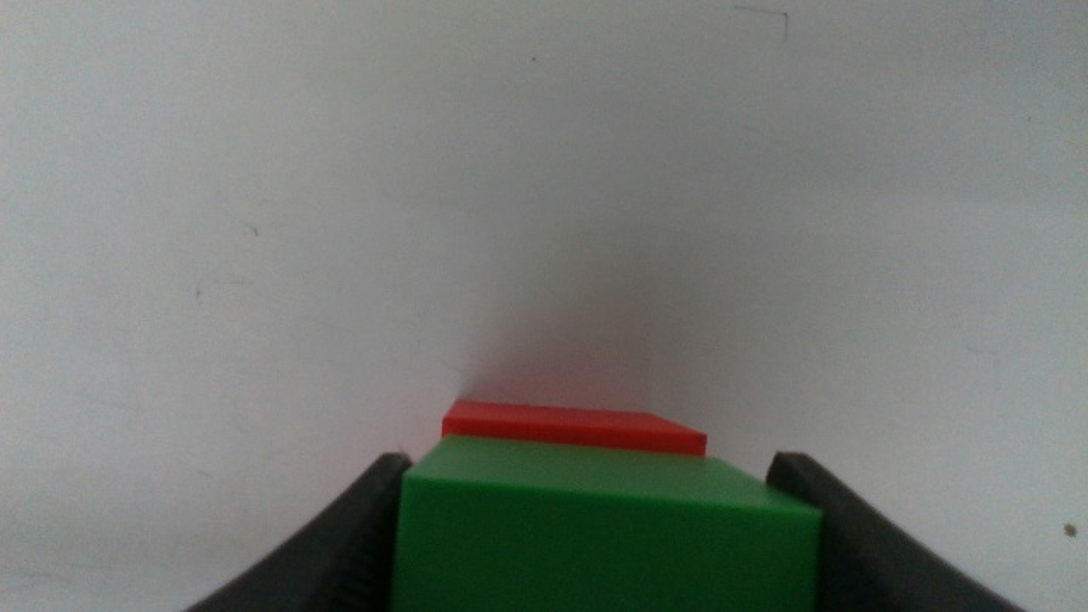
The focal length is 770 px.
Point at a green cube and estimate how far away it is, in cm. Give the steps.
Location: (549, 527)
Edges: (400, 523), (818, 523)
Size in the image = 818 - 400 = 418 px
Actual size ≈ 5.4 cm
Distance from the camera = focal length × actual size / size in the image = 770 × 5.4 / 418 = 9.9 cm
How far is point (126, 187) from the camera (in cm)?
18.8
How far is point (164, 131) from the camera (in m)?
0.189
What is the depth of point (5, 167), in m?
0.186
